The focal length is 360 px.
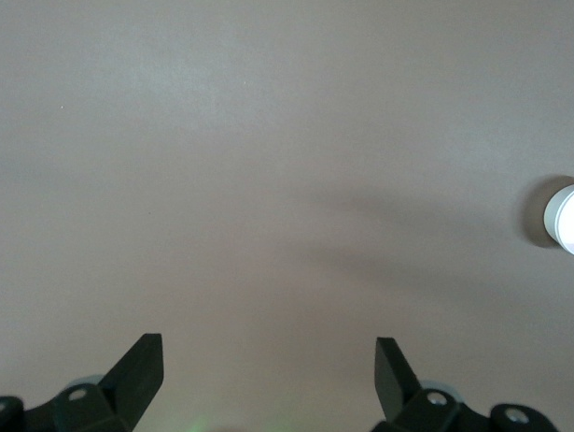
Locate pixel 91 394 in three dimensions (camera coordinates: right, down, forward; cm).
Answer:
(-5.7, 5.2, 10.5)

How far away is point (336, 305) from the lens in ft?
2.028

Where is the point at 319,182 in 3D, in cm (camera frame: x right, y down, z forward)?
(5.2, -5.2, 57.8)

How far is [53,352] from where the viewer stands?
655 millimetres

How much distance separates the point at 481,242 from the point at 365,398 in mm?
346

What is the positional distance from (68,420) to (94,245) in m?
0.583

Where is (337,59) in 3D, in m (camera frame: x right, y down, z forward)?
(0.075, -0.233, 0.541)

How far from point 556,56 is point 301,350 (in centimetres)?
61.3

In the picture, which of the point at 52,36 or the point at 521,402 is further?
the point at 521,402

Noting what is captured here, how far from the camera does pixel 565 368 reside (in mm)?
625

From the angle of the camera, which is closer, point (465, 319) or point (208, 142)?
point (208, 142)

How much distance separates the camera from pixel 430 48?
1.748 ft

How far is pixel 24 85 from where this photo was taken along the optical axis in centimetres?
56.4

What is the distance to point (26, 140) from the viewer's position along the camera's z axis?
581 mm

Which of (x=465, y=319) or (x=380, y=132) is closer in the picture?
(x=380, y=132)

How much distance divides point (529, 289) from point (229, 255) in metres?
0.511

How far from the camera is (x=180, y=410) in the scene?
673 mm

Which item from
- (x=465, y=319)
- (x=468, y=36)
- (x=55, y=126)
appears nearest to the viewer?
(x=468, y=36)

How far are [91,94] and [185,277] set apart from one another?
32.4 centimetres

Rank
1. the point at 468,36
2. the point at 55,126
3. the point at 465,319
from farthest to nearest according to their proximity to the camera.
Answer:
1. the point at 465,319
2. the point at 55,126
3. the point at 468,36

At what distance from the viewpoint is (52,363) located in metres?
0.660

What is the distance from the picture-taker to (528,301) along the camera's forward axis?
0.603 meters

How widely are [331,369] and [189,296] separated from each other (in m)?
0.284
